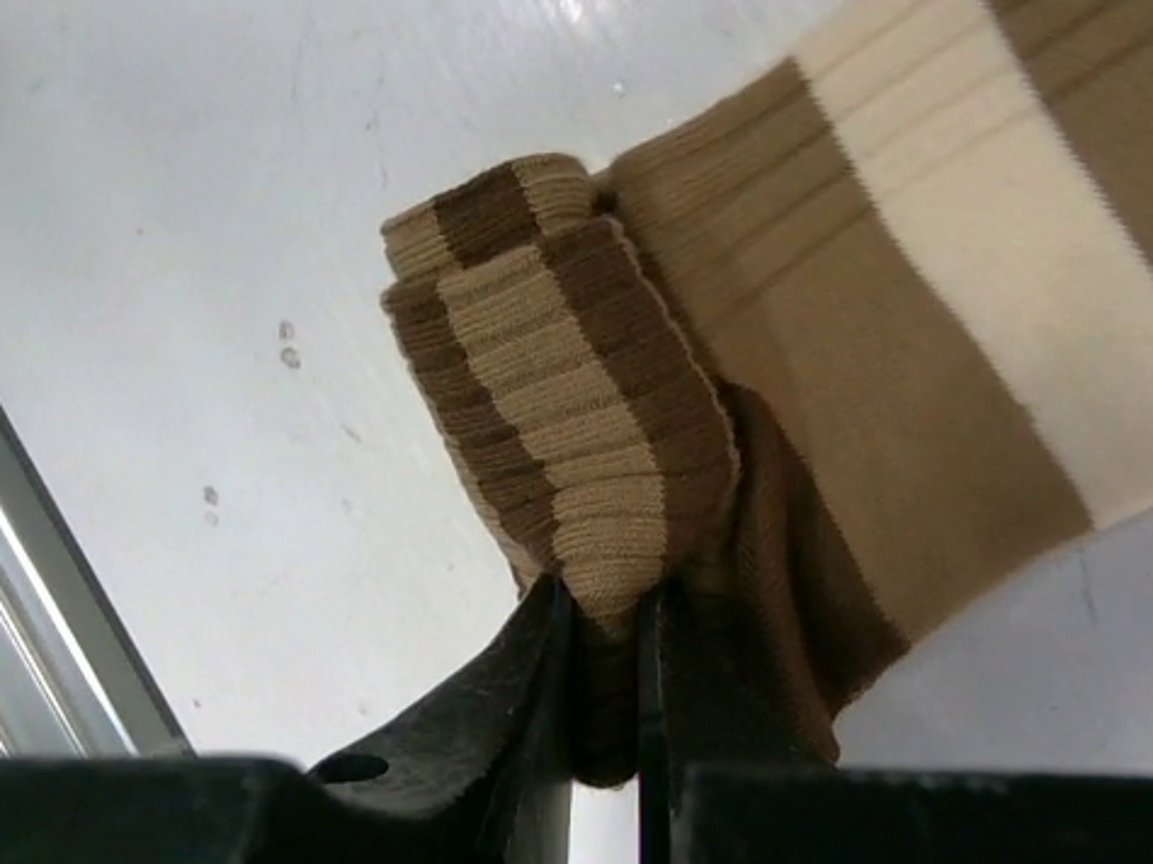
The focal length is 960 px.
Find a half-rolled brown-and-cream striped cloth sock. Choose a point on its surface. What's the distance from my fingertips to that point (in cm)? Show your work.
Where the fingertips would meet: pixel (614, 592), depth ≈ 14.9 cm
Half-rolled brown-and-cream striped cloth sock: pixel (1042, 248), depth ≈ 12.6 cm
Ahead = object depth − fingertip depth = 12.6 − 14.9 = -2.3 cm
Right of the fingertips ≈ 5.7 cm
Down from the fingertips ≈ -4.8 cm
Total distance = √(ahead² + right² + down²) = √((-2.3)² + 5.7² + (-4.8)²) = 7.8 cm
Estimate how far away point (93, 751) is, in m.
0.231
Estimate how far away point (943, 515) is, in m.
0.139
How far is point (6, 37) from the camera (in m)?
0.194
